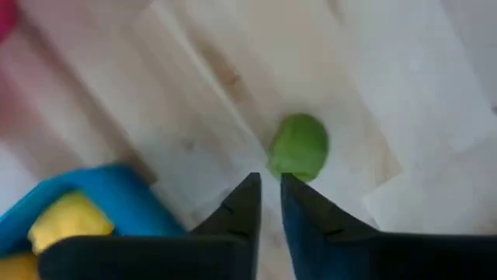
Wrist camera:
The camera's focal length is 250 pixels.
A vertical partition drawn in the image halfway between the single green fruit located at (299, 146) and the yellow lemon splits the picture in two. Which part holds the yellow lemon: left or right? Left.
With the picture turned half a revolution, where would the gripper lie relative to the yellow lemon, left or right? Left.
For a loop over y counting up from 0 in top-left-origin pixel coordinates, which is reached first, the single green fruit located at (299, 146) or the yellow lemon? The single green fruit.
